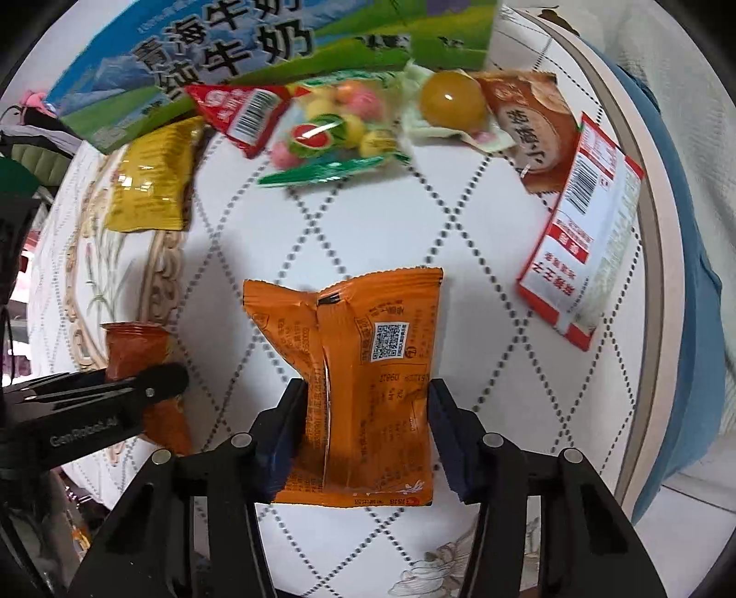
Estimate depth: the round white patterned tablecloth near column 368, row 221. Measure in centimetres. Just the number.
13.7
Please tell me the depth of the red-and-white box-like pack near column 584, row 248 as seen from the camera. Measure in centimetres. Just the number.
11.9
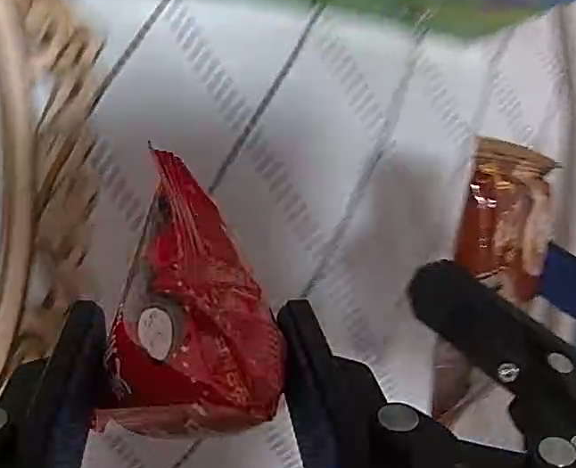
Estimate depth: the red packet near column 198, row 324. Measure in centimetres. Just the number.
9.3
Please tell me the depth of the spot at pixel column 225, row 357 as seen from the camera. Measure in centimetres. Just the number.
9.2
